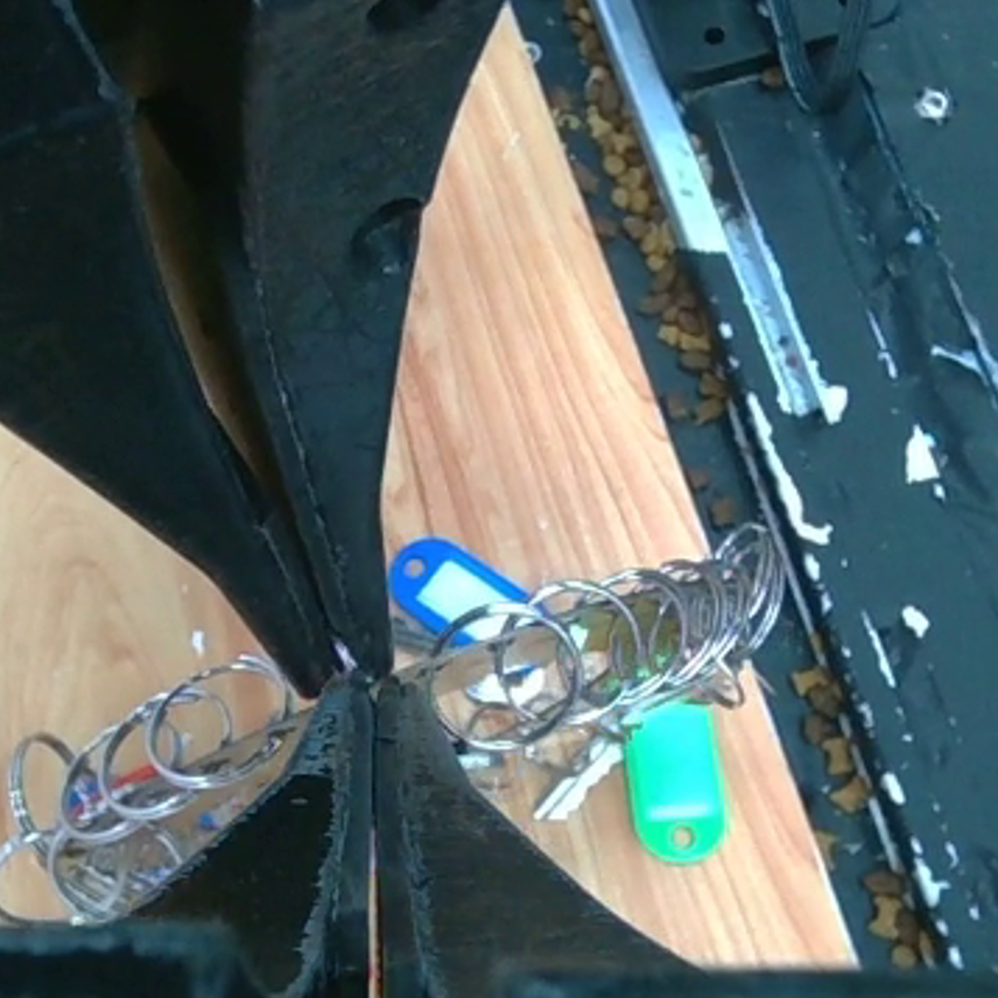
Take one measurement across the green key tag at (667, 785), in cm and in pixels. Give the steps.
True span ~ 2.2 cm
Opposite edges: (630, 792), (718, 776)
Span in the image = sqrt((718 - 630)**2 + (792 - 776)**2) = 89 px
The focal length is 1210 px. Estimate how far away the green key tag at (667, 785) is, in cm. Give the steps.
Distance from the camera = focal length * true span / span in the image = 1210 * 2.2 / 89 = 29.9 cm
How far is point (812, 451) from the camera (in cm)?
32.1
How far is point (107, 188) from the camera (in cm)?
7.4
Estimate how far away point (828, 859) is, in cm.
30.9
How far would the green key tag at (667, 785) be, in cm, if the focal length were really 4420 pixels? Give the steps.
Distance from the camera = focal length * true span / span in the image = 4420 * 2.2 / 89 = 109.3 cm
